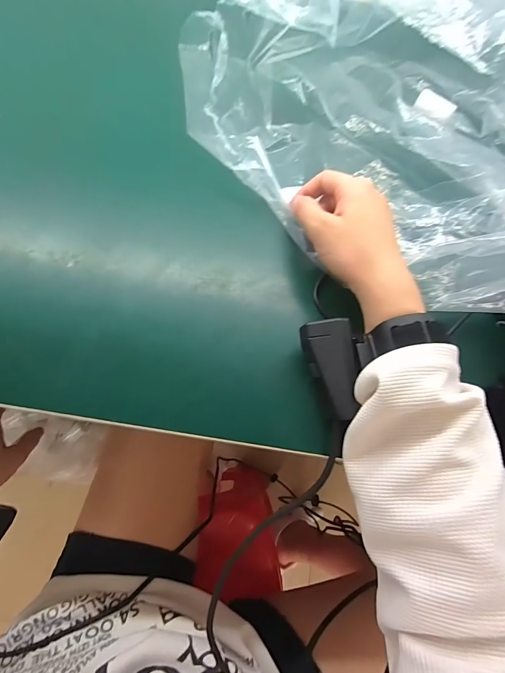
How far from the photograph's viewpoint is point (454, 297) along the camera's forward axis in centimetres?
27.8

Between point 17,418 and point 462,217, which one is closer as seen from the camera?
point 462,217

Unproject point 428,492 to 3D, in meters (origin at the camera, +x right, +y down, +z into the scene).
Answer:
(0.101, 0.089, 0.189)

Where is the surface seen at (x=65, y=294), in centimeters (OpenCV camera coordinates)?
(-15.3, -3.4, 27.1)

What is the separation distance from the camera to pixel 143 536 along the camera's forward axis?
392 mm

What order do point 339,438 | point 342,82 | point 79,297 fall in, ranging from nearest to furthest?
point 339,438
point 79,297
point 342,82

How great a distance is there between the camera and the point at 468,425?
0.194 metres

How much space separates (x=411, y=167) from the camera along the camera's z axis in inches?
12.07

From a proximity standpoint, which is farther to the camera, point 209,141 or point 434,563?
point 209,141

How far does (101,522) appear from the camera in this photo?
383 millimetres

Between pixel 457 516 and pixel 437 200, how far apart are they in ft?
0.859

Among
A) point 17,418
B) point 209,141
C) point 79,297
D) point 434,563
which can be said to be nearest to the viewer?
point 434,563

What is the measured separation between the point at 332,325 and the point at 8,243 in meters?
0.277

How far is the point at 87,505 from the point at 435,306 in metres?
0.448

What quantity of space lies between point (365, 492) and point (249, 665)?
0.285 m

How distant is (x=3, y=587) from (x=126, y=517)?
0.533 feet

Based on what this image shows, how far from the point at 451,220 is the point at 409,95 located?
205 millimetres

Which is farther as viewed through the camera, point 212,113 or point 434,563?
point 212,113

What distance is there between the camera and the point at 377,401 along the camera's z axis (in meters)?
0.196

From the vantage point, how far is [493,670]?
0.507 ft

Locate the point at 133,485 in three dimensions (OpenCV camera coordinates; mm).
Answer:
(-144, 181, 401)

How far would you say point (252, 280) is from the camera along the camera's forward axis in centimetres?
28.6

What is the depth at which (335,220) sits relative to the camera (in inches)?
9.63
